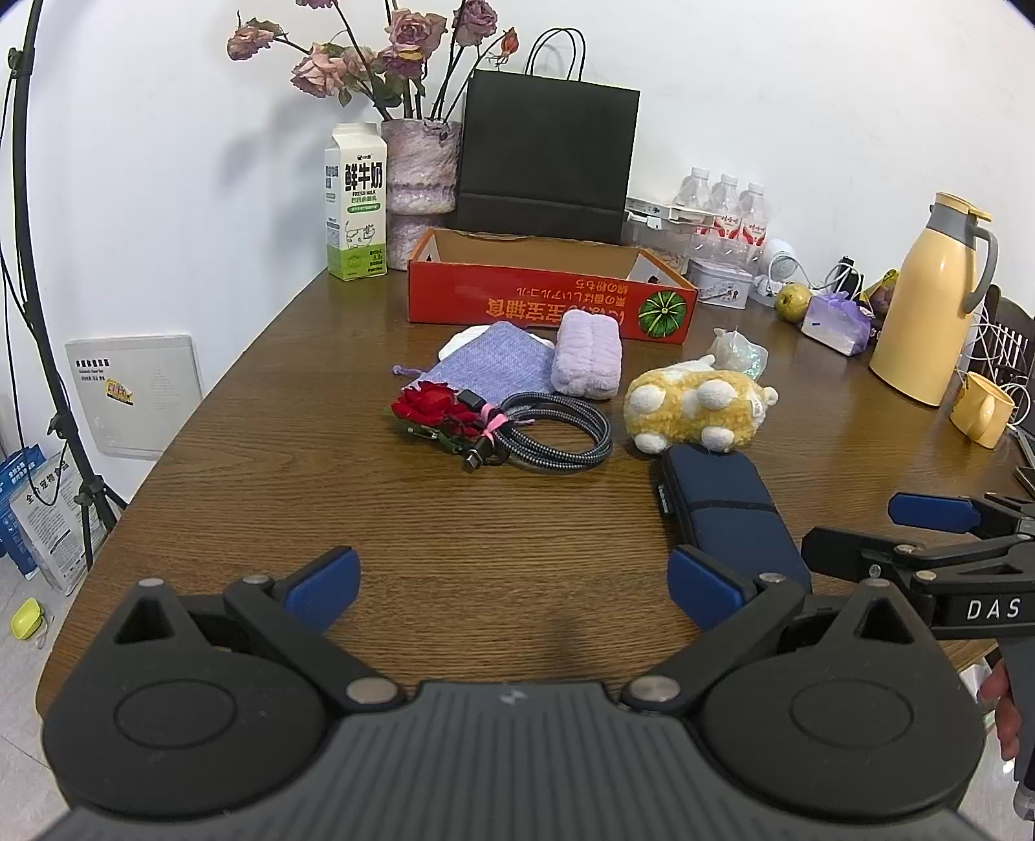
Q1. From the wrist camera view, can you tell which is longer in reality, the lilac plush roll or the milk carton near [354, 159]?
A1. The milk carton

Q2. Imagine someone sliding the milk carton near [354, 159] over to the lilac plush roll. Right or left, in the image?
A2. Right

Q3. what move in the camera's directions, left/right, up/down and forward/back, gets the lilac plush roll near [587, 357] to where the red cardboard box near [465, 279] is?
A3. Left by 11.0 cm, up by 10.1 cm, forward by 10.9 cm

Q4. Relative to where the milk carton near [354, 159] is, is the lilac plush roll closer to the lens or farther from it?
A4. Closer

Q5. Where is the milk carton near [354, 159] vertically in the frame compared to the lilac plush roll, up or down?
A5. Up

